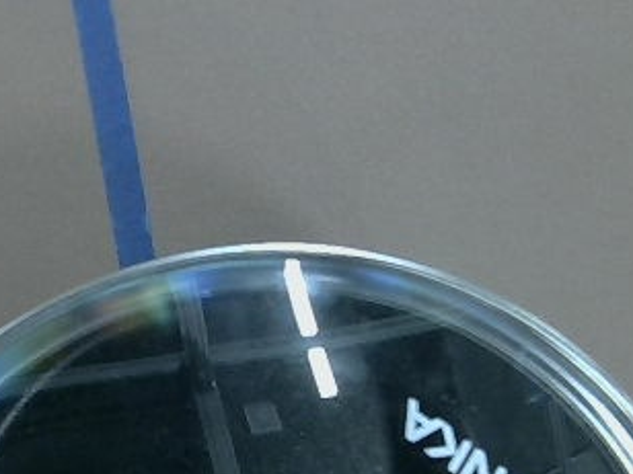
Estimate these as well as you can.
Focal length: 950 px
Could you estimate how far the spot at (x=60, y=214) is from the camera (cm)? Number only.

25.2

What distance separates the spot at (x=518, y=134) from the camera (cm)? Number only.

27.3

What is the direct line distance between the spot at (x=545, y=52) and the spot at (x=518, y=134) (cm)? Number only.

2.4

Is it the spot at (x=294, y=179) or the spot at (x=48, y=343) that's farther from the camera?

spot at (x=294, y=179)

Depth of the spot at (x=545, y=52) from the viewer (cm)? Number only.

27.5

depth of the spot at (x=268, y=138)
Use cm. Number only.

26.2

